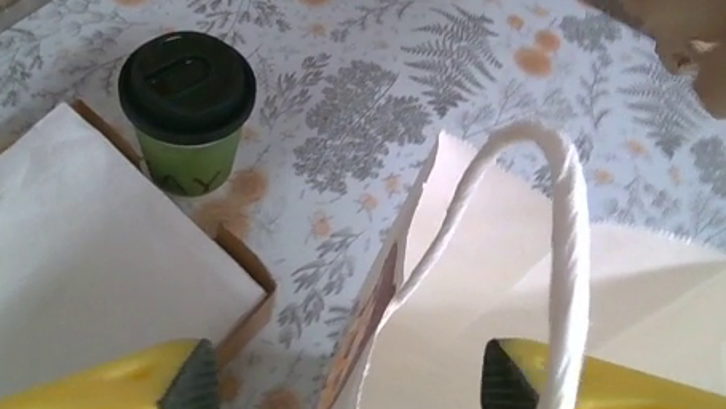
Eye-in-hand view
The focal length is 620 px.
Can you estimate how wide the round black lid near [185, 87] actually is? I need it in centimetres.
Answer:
8.7
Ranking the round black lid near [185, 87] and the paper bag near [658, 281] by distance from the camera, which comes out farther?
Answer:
round black lid
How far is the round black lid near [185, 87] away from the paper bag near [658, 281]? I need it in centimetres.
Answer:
29.3
